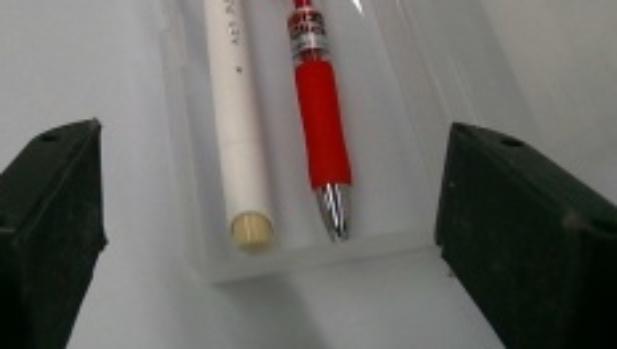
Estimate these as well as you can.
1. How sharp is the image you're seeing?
Slightly blurry and low resolution.
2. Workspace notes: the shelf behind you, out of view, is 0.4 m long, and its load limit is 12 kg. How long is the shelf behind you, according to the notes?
The shelf is 0.4 m long.
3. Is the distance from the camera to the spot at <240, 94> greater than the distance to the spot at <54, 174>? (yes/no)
Yes
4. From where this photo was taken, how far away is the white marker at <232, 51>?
178 millimeters
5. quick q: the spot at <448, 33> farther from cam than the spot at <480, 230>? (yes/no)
Yes
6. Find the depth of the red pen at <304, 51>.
173 millimeters
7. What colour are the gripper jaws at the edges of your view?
The gripper jaws are black.
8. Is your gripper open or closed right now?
Your gripper is open, with a wide gap between its jaws.
